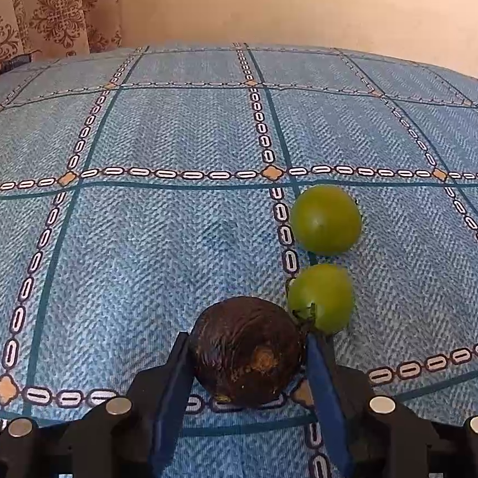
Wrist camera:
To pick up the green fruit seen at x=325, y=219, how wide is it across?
34 mm.
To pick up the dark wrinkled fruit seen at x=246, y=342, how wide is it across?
37 mm.
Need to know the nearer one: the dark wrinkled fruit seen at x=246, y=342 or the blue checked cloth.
The dark wrinkled fruit.
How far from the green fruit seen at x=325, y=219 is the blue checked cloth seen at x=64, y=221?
135 mm.
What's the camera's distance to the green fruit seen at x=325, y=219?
150 mm.
